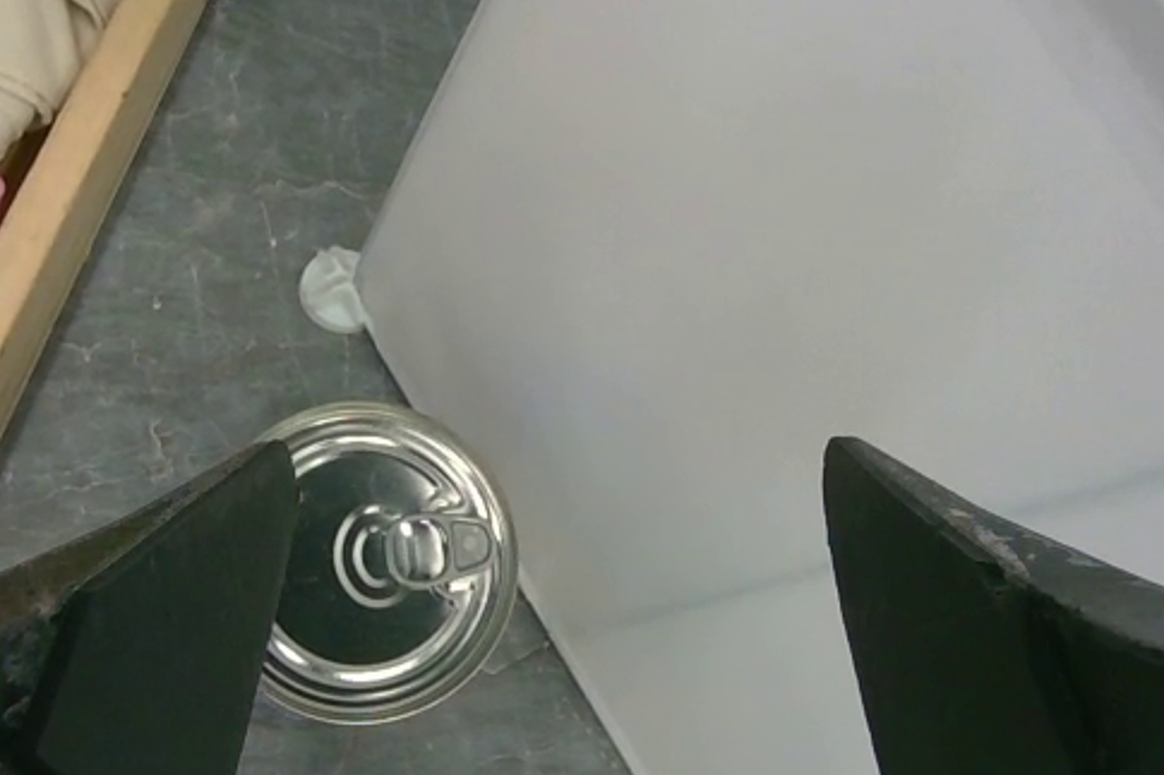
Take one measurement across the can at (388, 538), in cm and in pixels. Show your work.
Actual size ≈ 8.4 cm
Edge pixels: (388, 404), (388, 721)
Size in pixels = 721 - 404 = 317 px
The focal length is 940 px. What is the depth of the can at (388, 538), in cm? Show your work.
Distance from the camera = focal length × actual size / size in pixels = 940 × 8.4 / 317 = 24.9 cm
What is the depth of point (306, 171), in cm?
40.5
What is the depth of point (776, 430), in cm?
21.9
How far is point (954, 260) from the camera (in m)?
0.166
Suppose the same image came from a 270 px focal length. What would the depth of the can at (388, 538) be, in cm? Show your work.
Distance from the camera = focal length × actual size / size in pixels = 270 × 8.4 / 317 = 7.2 cm
